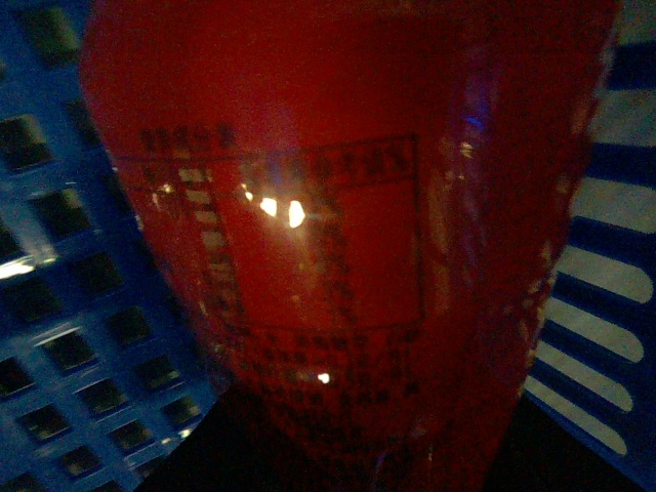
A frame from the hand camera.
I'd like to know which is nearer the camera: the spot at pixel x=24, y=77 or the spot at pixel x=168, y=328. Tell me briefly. The spot at pixel x=24, y=77 is nearer the lens.
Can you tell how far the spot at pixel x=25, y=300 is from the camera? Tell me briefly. The spot at pixel x=25, y=300 sits about 91 mm away.
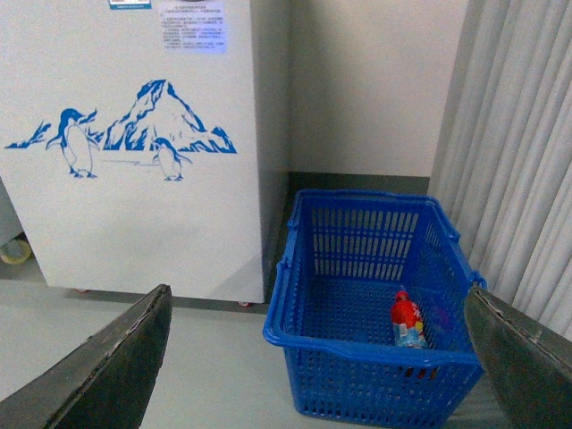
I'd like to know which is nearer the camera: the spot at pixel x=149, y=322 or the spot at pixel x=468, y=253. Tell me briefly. The spot at pixel x=149, y=322 is nearer the lens.
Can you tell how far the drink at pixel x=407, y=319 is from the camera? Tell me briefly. The drink at pixel x=407, y=319 sits about 735 mm away.
